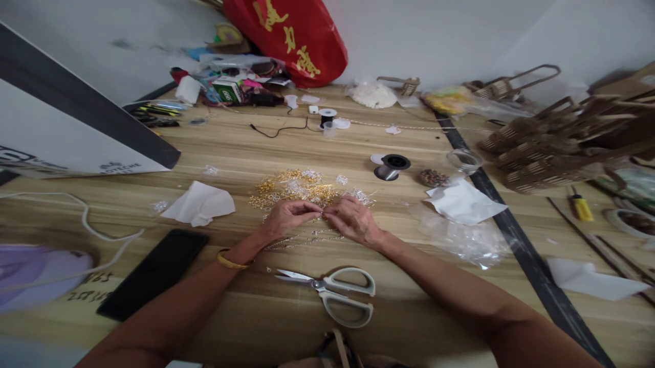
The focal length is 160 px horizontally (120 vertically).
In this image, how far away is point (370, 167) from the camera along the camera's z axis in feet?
1.483

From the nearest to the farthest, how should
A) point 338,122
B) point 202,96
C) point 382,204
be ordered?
point 382,204 < point 338,122 < point 202,96

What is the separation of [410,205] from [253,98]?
69.9cm

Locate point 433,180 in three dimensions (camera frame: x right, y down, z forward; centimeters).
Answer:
(27.8, -2.3, 39.3)

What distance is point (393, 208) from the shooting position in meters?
0.370

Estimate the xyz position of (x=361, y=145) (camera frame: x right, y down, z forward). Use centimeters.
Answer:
(12.8, -17.7, 50.8)

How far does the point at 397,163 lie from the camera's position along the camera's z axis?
37.8cm

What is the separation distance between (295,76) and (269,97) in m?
0.236

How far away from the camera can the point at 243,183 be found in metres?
0.395

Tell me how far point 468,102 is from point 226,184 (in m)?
0.926

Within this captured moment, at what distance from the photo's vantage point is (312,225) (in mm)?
336

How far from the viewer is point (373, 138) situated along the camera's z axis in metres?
0.534

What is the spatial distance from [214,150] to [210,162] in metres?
0.058

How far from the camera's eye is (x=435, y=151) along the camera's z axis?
1.663 ft

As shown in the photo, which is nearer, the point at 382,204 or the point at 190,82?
the point at 382,204

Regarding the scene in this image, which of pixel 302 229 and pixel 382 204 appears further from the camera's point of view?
pixel 382 204

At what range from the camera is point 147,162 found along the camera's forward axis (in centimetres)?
37.7

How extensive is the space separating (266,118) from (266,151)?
0.209m

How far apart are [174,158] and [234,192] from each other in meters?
0.233

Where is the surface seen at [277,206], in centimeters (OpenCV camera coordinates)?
(-7.8, 4.6, 28.5)

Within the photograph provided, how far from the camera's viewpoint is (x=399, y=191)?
40.6 cm

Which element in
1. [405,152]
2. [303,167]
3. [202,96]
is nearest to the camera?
[303,167]

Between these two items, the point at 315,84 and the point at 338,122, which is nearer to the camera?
the point at 338,122
